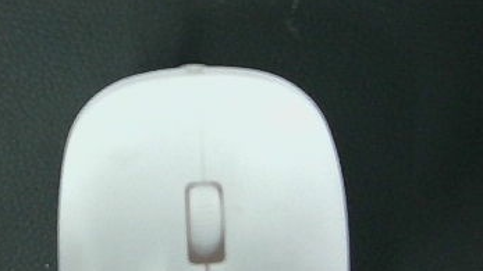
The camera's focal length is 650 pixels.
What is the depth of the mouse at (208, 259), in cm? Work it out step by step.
True size ≈ 5.8 cm
Endpoints: (59, 259), (348, 259)
Size in pixels = 348 − 59 = 289 px
Depth = focal length × true size ÷ size in pixels = 650 × 5.8 ÷ 289 = 13.0 cm
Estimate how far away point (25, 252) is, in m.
0.18
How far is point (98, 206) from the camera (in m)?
0.13
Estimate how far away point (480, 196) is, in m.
0.17
